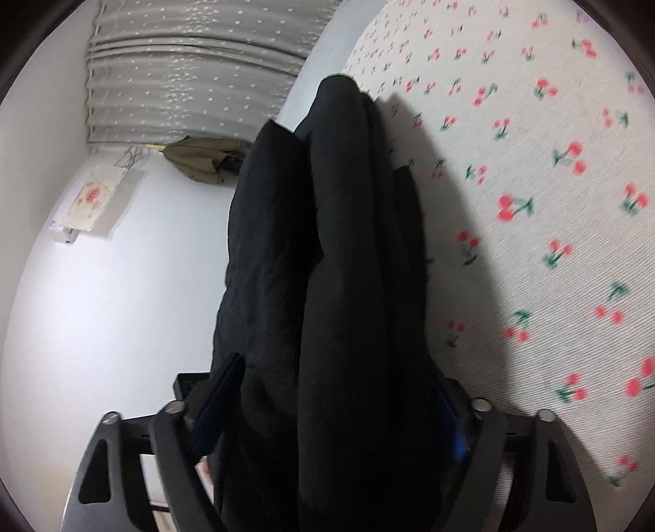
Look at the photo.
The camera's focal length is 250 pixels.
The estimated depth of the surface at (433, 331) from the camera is 5 in.
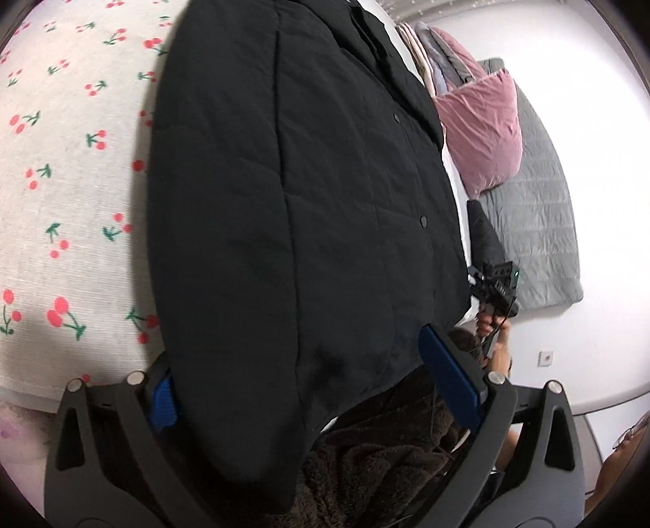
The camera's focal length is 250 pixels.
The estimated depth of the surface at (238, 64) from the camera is 4 in.
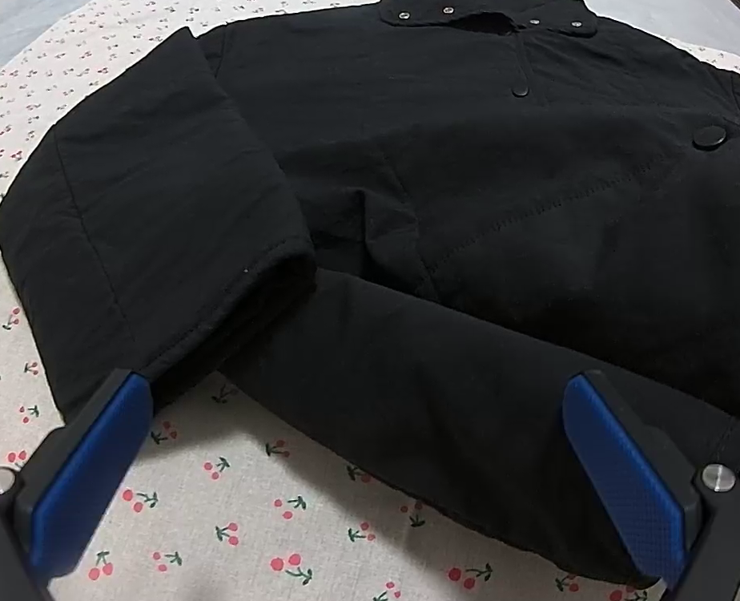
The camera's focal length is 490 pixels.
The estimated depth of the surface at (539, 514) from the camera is 5 in.
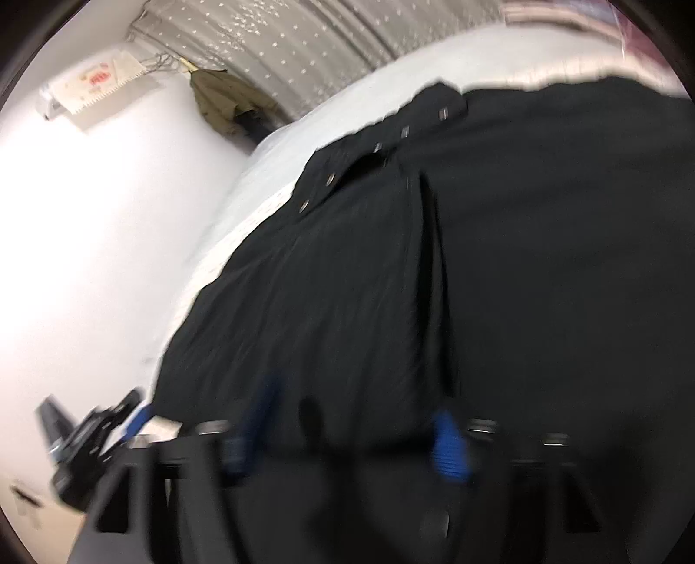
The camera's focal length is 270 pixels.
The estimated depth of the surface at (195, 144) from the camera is 58 in.
